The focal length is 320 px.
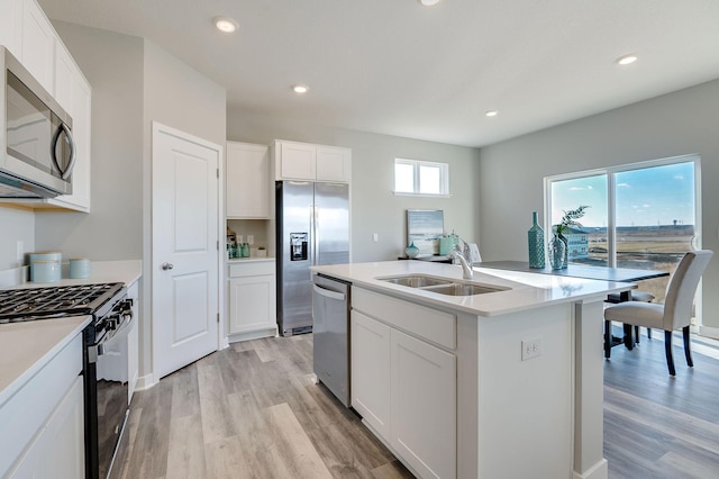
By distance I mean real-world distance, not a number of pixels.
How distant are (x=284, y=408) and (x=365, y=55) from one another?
299 centimetres

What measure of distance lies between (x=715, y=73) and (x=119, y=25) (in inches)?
219

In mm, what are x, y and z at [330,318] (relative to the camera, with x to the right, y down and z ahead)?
(-211, 584, 2391)

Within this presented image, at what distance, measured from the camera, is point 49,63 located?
185 centimetres

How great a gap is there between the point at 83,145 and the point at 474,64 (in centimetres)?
332

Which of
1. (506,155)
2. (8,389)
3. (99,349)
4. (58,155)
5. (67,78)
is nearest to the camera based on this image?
(8,389)

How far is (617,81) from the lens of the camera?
137 inches

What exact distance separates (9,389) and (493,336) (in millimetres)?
1405

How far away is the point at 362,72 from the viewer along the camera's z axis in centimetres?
324

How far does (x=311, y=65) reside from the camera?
10.2 ft

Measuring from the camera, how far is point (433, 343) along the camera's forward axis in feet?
4.78

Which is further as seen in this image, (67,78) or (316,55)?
(316,55)

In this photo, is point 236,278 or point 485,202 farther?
point 485,202

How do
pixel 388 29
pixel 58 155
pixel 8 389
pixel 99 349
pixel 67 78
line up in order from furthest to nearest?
pixel 388 29
pixel 67 78
pixel 58 155
pixel 99 349
pixel 8 389

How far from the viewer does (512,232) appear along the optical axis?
5754 mm

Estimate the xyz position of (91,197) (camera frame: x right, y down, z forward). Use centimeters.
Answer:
(-206, -32, 249)

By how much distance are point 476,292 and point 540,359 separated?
525mm

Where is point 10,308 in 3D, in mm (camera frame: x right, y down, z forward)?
(-1400, 277, 1302)

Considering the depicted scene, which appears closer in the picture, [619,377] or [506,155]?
[619,377]

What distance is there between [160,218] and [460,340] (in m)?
2.62

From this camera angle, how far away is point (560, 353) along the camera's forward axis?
1490mm

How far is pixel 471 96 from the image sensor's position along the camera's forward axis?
3.81 m

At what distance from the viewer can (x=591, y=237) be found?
4.71 m
